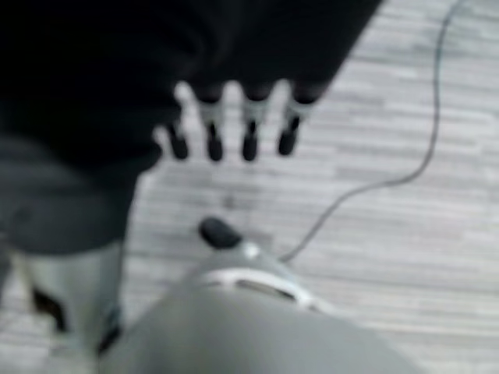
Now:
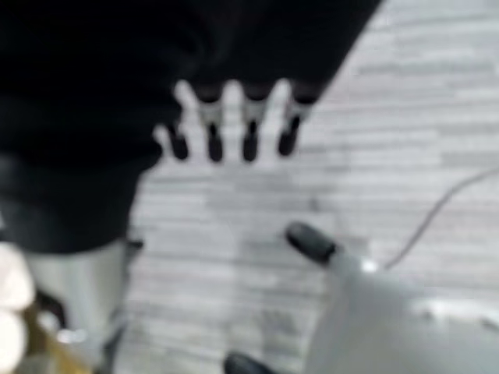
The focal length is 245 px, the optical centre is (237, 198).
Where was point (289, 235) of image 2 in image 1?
[202, 229]
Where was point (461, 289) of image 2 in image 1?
[340, 282]
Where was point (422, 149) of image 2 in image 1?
[322, 161]
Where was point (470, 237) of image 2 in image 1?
[351, 238]
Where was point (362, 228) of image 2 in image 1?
[267, 225]
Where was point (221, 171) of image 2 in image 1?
hidden
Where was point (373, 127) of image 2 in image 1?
hidden
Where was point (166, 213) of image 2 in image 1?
hidden
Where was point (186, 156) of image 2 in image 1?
on the gripper
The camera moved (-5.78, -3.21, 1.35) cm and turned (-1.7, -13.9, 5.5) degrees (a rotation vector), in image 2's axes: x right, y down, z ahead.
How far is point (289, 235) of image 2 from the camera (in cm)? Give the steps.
Match in image 1: (202, 229)
Lens distortion: small
With the camera's turn undone = (202, 229) rotated by (1.7, 13.9, -5.5) degrees = (264, 222)
Disparity in x = 264 - 289 = -25 px
Pixels from centre = 264 - 237 = 27 px
Depth = (focal length * move right - pixels from centre * move ahead) / disparity = (245 * (-5.78) - 27 * 1.35) / (-25) = (-1416.1 - 36.45) / (-25) = -1452.55 / (-25) = 58.1 cm
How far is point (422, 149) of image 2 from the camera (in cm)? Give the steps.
Match in image 1: (322, 161)
Lens distortion: small
With the camera's turn undone = (322, 161) rotated by (1.7, 13.9, -5.5) degrees = (392, 136)
Disparity in x = 392 - 422 = -30 px
Pixels from centre = 392 - 237 = 155 px
Depth = (focal length * move right - pixels from centre * move ahead) / disparity = (245 * (-5.78) - 155 * 1.35) / (-30) = (-1416.1 - 209.25) / (-30) = -1625.35 / (-30) = 54.2 cm
